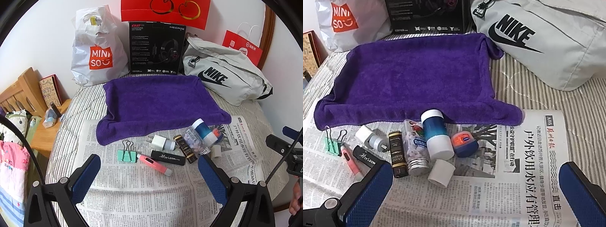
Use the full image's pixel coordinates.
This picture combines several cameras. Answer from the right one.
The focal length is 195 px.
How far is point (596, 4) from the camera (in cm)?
23.8
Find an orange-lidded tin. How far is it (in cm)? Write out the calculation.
Pixel: (465, 142)
Endpoints: (453, 148), (476, 139)
Size in the image = sqrt((476 - 453)^2 + (148 - 139)^2) = 25 px
True size ≈ 3.5 cm
Depth = focal length * true size / size in the image = 195 * 3.5 / 25 = 27.3 cm
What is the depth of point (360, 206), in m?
0.067
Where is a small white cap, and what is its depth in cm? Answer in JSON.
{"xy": [441, 172], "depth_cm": 24.1}
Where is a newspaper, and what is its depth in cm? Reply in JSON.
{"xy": [472, 223], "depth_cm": 20.6}
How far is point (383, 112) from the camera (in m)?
0.302
